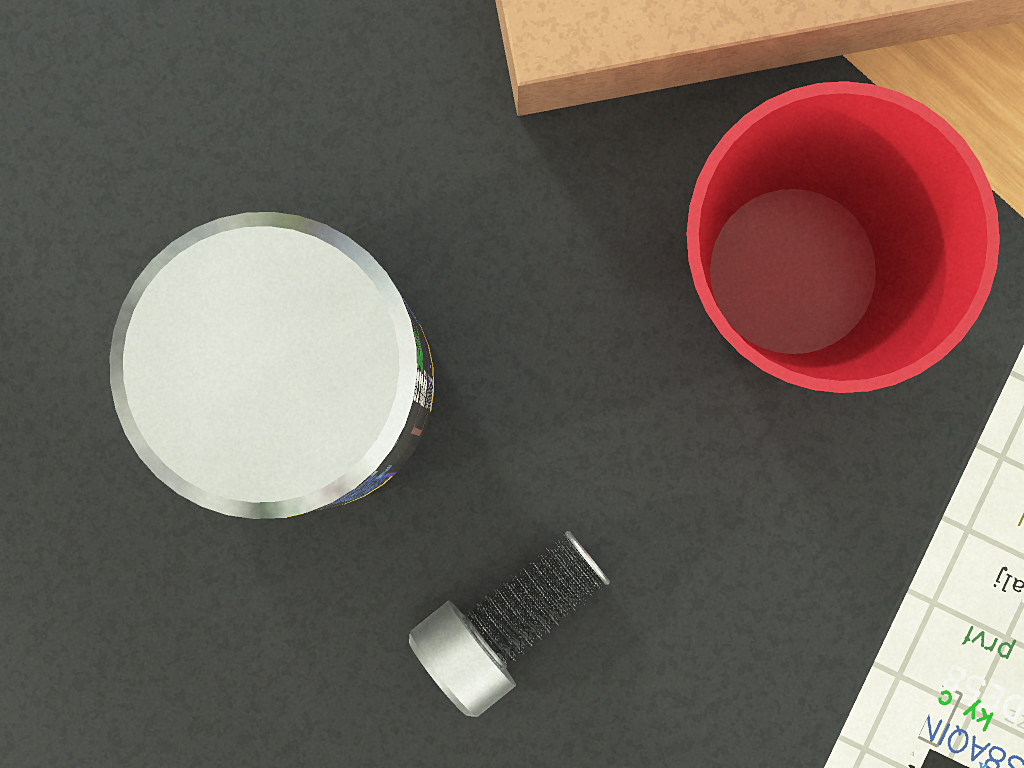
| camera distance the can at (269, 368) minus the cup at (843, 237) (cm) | -10.8 |
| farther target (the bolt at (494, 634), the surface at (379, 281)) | bolt at (494, 634) |
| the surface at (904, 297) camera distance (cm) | 53.6 |
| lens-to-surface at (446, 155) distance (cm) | 57.2 |
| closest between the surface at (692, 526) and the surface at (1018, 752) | surface at (692, 526) |
